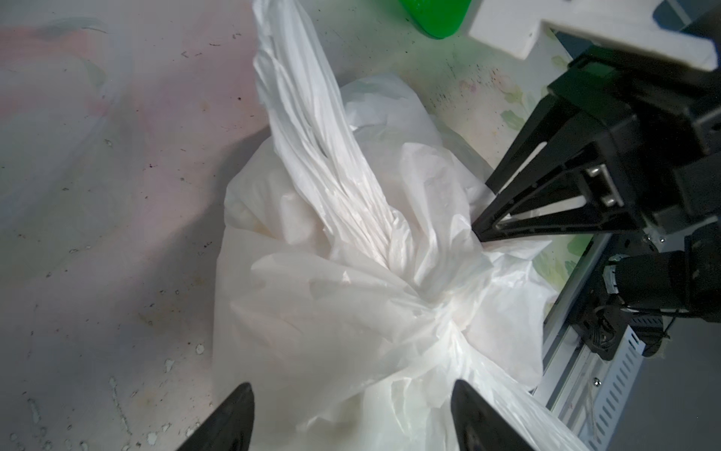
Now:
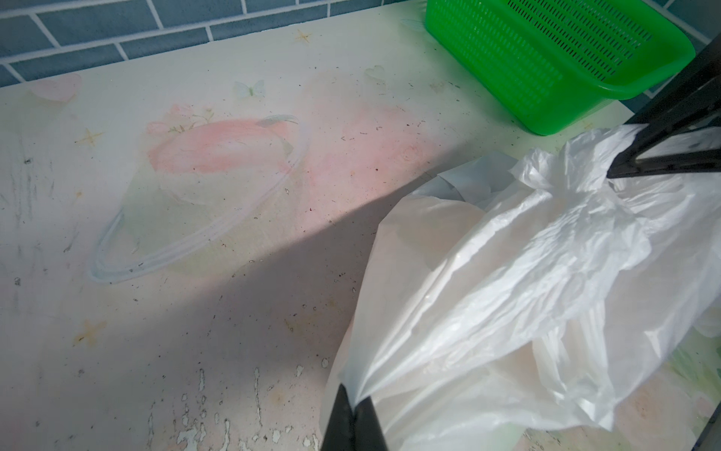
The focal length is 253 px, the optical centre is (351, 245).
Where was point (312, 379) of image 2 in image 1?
[186, 370]
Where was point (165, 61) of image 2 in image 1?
out of view
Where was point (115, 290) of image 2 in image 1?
out of view
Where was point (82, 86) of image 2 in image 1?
out of view
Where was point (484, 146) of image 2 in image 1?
[377, 56]
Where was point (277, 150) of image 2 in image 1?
[79, 80]
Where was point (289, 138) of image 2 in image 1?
[95, 60]
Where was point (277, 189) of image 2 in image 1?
[91, 142]
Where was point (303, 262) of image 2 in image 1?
[151, 238]
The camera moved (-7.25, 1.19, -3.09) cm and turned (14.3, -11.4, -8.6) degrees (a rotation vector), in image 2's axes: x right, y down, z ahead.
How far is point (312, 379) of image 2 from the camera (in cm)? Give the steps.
Match in image 1: (186, 370)
Lens distortion: small, but non-square pixels can throw off triangulation
Depth ≈ 23.0 cm
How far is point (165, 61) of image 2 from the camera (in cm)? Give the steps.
Match in image 1: out of view, so can't triangulate
Depth ≈ 35.7 cm
